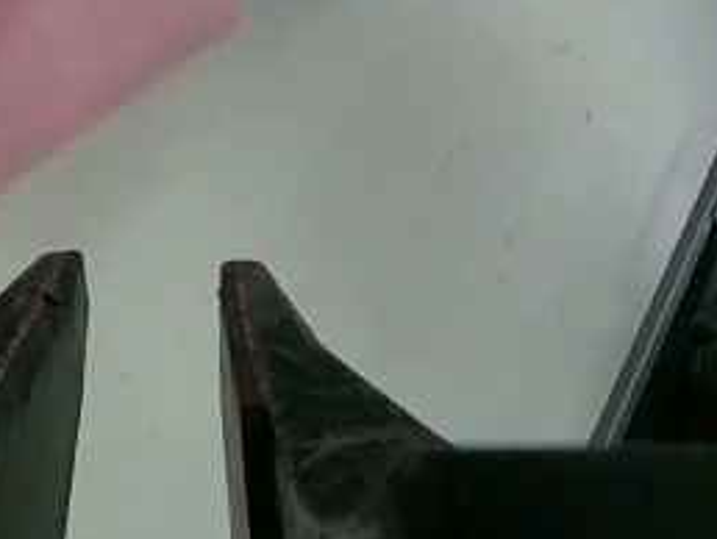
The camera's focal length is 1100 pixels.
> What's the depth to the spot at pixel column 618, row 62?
About 54.5 centimeters.
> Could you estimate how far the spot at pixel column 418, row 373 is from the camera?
About 38.3 centimeters.
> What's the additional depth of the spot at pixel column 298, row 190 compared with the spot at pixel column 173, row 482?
About 4.7 centimeters.
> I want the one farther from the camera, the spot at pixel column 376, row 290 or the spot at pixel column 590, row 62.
The spot at pixel column 590, row 62.
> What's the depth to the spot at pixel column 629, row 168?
About 54.8 centimeters.
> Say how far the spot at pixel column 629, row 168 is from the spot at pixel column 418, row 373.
About 21.5 centimeters.
